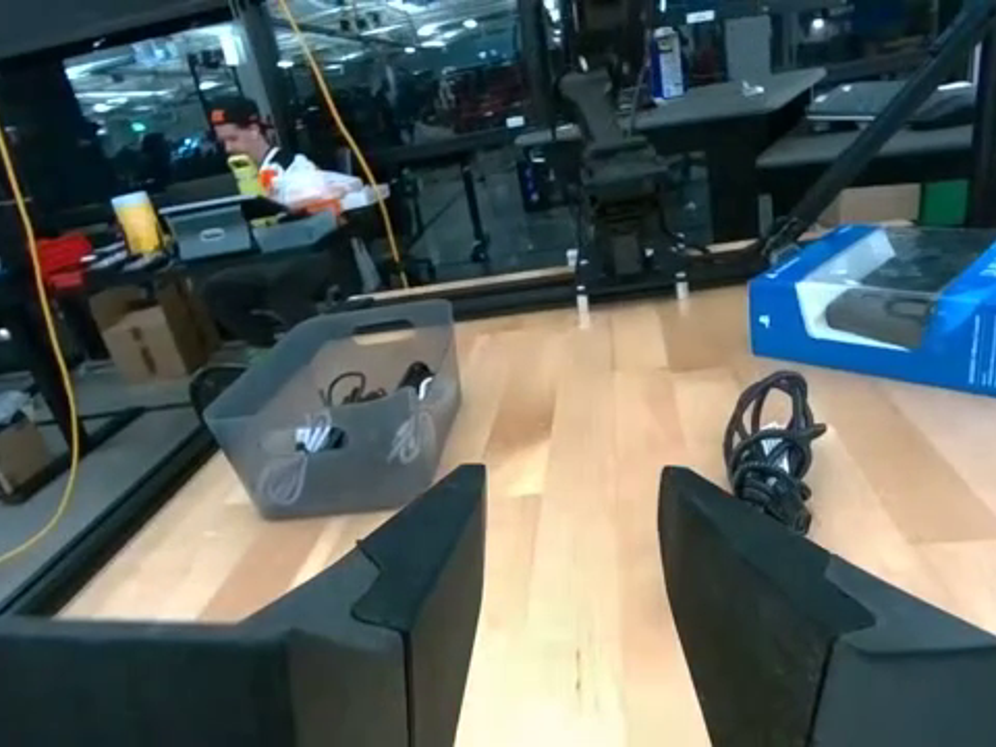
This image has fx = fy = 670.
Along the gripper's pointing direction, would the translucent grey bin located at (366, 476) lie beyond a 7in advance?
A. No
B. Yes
B
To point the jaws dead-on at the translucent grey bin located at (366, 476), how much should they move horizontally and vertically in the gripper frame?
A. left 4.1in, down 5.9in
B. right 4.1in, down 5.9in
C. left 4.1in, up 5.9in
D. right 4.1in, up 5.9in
A
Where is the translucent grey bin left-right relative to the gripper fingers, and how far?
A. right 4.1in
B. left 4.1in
B
